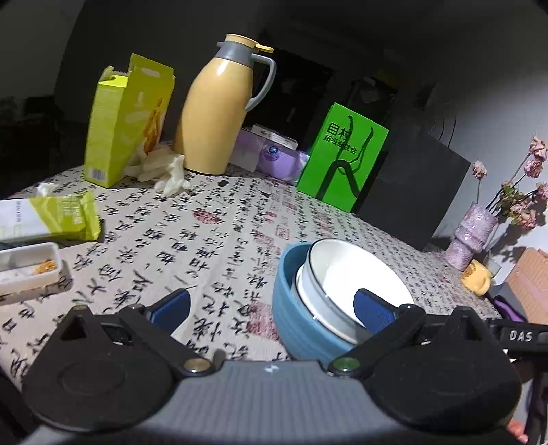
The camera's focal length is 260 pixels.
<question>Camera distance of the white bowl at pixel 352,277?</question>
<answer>26.0 centimeters</answer>
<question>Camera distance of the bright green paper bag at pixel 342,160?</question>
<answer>70.8 centimeters</answer>
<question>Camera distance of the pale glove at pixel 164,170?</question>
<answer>42.4 centimeters</answer>
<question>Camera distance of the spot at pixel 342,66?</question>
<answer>328.1 centimeters</answer>
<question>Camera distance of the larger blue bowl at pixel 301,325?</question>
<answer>17.0 centimeters</answer>
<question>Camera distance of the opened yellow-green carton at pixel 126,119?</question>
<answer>31.8 centimeters</answer>
